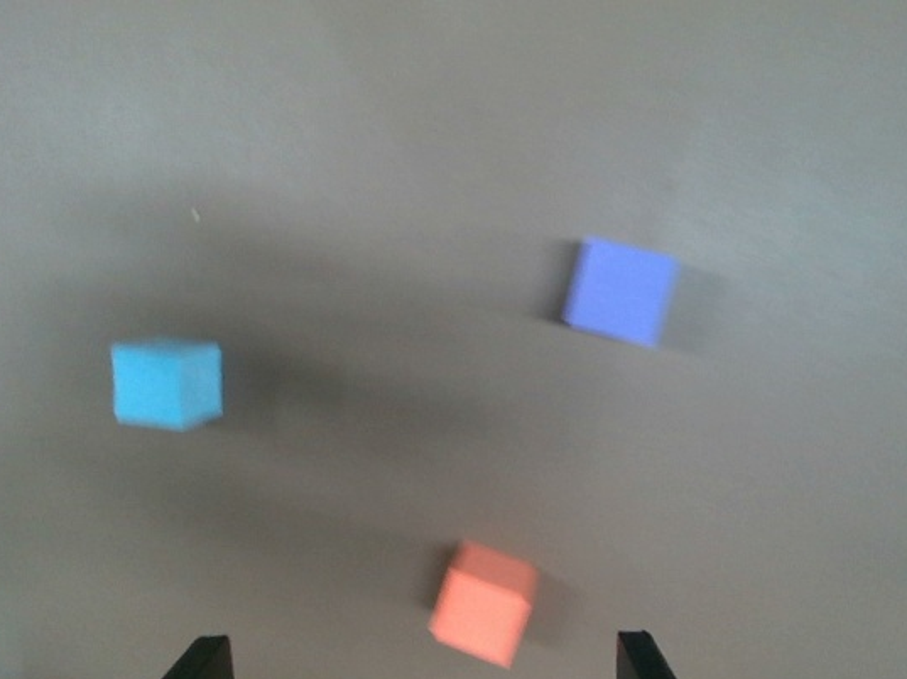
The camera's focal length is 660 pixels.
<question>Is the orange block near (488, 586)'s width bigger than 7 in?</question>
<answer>No.</answer>
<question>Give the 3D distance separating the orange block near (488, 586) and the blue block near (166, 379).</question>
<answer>About 11.8 in, straight-line.</answer>
